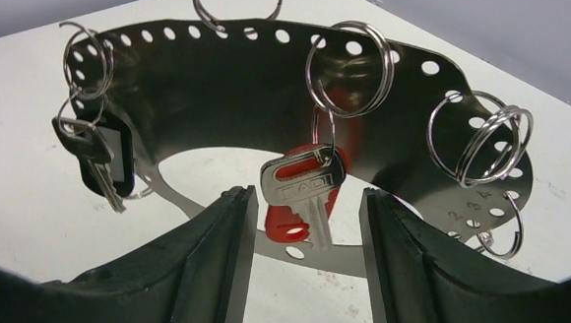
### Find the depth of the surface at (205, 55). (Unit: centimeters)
Approximately 13.6 cm

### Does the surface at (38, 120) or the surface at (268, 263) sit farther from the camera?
The surface at (38, 120)

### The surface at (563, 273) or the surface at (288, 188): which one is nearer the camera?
The surface at (288, 188)

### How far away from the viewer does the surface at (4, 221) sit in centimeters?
Approximately 34.7 cm

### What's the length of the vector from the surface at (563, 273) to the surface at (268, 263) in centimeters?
Approximately 27.2 cm

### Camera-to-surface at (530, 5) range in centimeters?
Approximately 60.6 cm

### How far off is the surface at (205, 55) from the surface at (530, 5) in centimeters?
Approximately 64.6 cm

